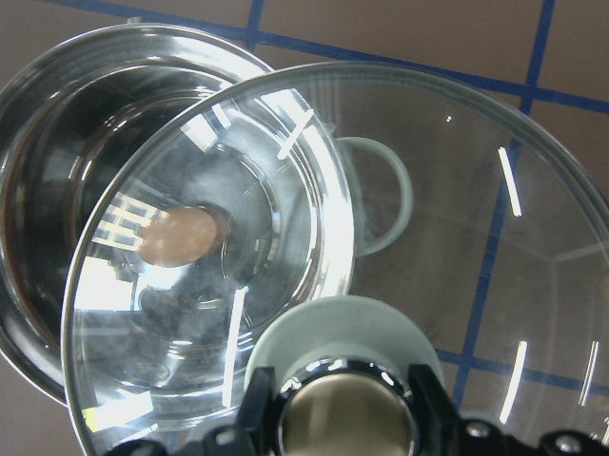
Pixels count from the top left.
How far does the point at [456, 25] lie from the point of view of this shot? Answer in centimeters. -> It's about 37.5 cm away.
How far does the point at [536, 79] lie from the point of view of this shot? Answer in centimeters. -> It's about 37.6 cm away.
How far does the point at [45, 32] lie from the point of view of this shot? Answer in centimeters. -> It's about 38.9 cm away.
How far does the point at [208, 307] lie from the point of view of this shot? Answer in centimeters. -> It's about 25.9 cm away.
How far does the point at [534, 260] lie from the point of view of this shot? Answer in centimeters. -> It's about 37.0 cm away.
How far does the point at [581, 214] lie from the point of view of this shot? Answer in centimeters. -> It's about 20.6 cm away.
